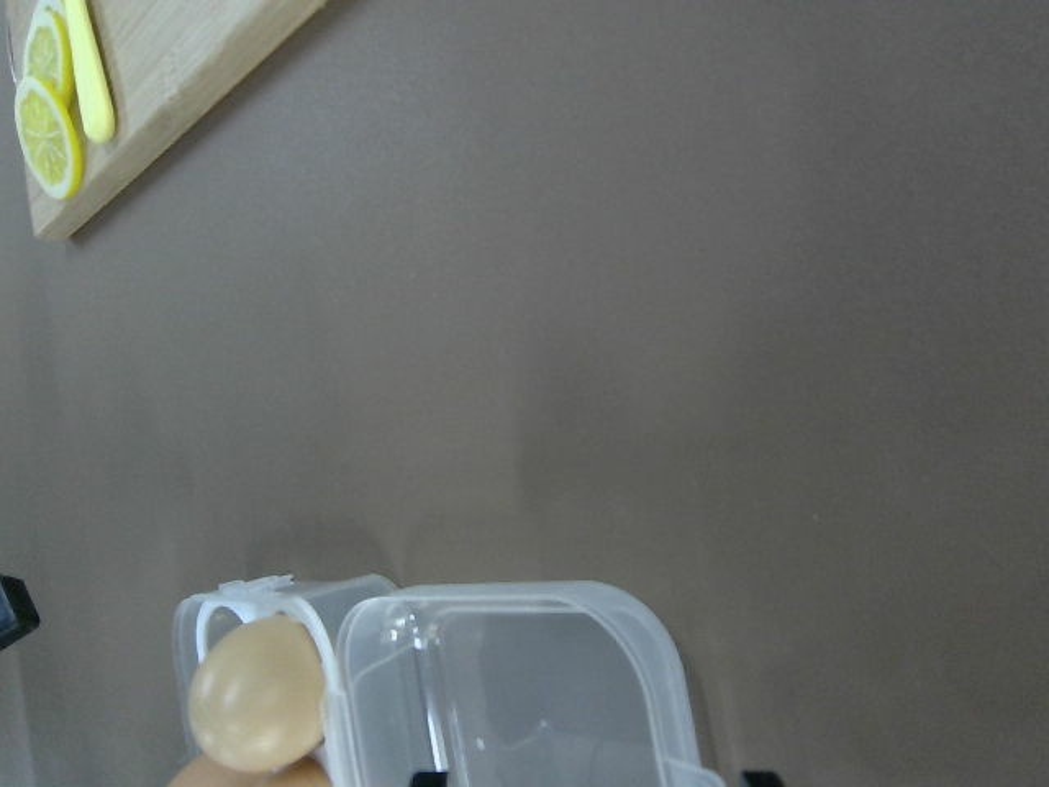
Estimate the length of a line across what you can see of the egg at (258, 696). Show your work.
True span ≈ 4.0 cm
Edges: (188, 714), (324, 680)
Span in pixels = √((324 - 188)² + (714 - 680)²) = 140 px
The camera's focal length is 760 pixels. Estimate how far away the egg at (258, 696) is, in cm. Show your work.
Distance from the camera = focal length · true span / span in pixels = 760 · 4.0 / 140 = 21.7 cm
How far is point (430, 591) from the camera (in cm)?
22.4
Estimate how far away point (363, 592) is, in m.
0.245
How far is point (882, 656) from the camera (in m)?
0.151
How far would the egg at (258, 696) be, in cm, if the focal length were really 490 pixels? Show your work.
Distance from the camera = focal length · true span / span in pixels = 490 · 4.0 / 140 = 14.0 cm
